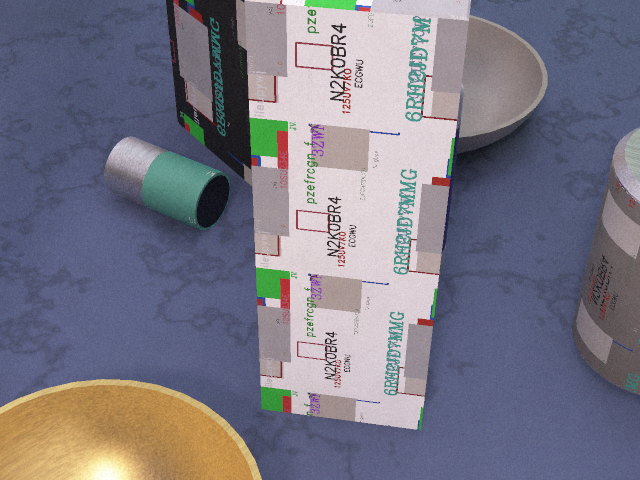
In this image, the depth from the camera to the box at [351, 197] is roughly 15.2 inches.
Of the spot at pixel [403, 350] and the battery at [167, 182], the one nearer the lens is the spot at pixel [403, 350].
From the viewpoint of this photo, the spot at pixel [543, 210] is 23.0 inches away.
